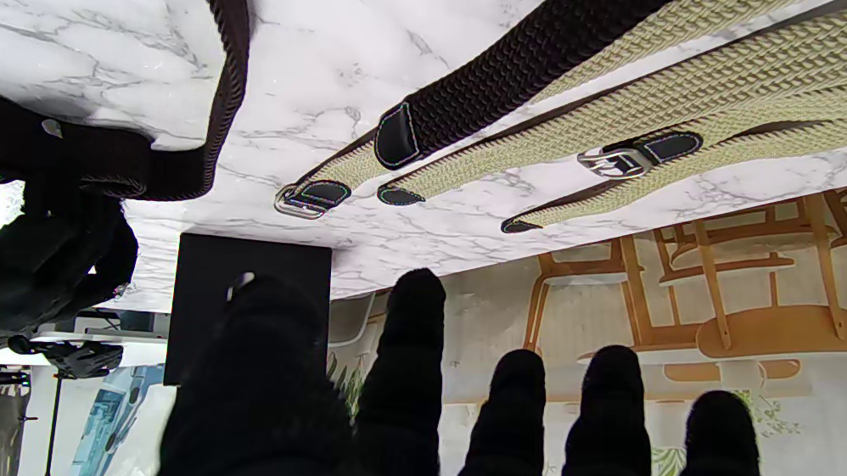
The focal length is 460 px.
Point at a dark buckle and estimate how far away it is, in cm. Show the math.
Position in the image: (601, 162)
Opposite edges: (581, 164), (654, 164)
Size in the image = 654 - 581 = 73 px
Physical size: about 4.9 cm
Depth = focal length * physical size / size in the image = 460 * 4.9 / 73 = 30.9 cm
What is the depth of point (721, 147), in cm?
30.0
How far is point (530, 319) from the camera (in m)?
0.705
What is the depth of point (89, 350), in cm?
146.7
